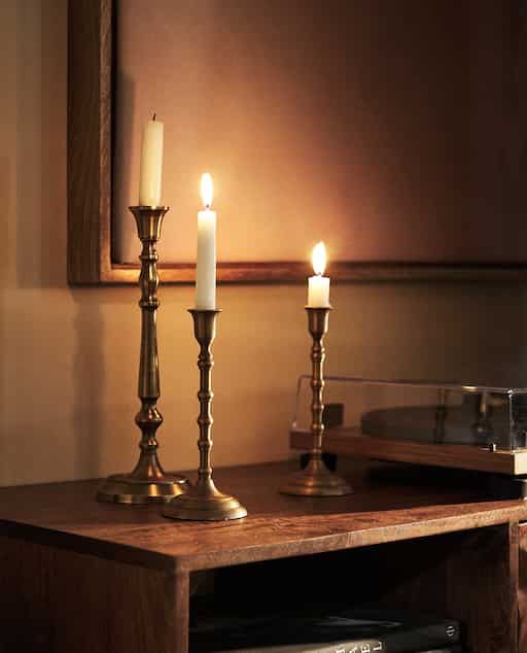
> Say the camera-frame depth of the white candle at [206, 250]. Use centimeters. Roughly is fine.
188 cm
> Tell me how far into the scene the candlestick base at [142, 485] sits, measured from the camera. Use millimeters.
1994 mm
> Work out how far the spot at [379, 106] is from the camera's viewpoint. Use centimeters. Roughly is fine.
245 cm
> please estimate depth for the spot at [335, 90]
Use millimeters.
2399 mm
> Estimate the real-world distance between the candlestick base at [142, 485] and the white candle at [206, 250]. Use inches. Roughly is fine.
11 in
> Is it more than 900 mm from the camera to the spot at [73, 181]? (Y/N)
Y
